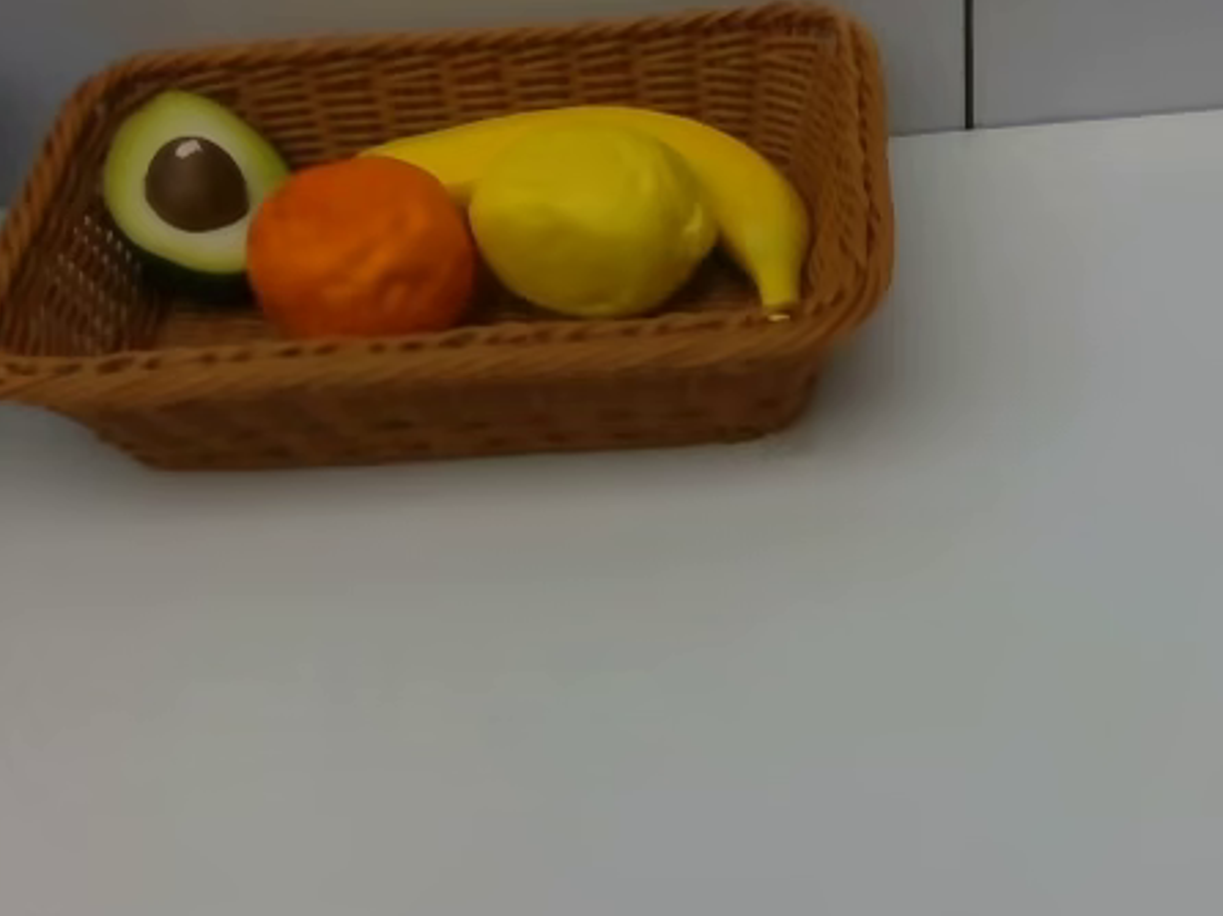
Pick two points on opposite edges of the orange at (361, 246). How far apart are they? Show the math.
Actual size ≈ 7.3 cm
Endpoints: (248, 246), (473, 246)
Apparent size = 473 − 248 = 225 px
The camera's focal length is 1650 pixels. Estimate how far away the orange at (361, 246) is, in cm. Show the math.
Distance = focal length × actual size / apparent size = 1650 × 7.3 / 225 = 53.5 cm
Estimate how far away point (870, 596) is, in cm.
50.4
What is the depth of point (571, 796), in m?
0.462
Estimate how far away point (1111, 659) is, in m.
0.478
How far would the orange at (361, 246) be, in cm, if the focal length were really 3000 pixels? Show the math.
Distance = focal length × actual size / apparent size = 3000 × 7.3 / 225 = 97.3 cm
